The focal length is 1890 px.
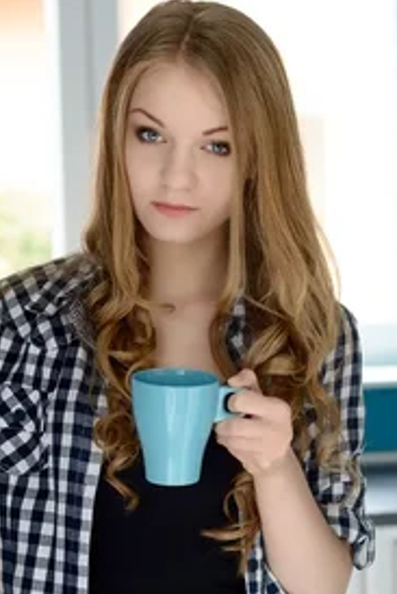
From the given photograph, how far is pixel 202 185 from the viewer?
1.77 meters

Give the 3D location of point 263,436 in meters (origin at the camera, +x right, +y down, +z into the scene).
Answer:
(0.06, 0.12, 1.64)

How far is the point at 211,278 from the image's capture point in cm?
190

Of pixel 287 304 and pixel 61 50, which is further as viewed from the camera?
pixel 61 50

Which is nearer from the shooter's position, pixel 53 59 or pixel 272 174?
pixel 272 174

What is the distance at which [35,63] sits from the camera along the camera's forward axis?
3.95m

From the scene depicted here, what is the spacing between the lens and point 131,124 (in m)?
1.79

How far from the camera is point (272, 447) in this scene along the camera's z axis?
165cm

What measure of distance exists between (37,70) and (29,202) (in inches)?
10.8

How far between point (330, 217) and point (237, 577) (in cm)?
234

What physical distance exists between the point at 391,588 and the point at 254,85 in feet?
5.47

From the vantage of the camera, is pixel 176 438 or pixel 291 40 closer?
pixel 176 438

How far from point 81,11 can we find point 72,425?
220cm

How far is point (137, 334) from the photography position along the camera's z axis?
1.83 metres

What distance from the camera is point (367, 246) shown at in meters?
4.05

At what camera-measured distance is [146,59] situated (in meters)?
1.79

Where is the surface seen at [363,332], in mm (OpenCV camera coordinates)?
(351, 76, 4009)

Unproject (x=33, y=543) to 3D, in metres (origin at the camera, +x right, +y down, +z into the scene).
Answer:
(-0.15, 0.23, 1.75)

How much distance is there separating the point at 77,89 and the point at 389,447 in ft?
3.22

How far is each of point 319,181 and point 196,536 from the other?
2.36 m

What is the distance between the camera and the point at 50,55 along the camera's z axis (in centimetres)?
393
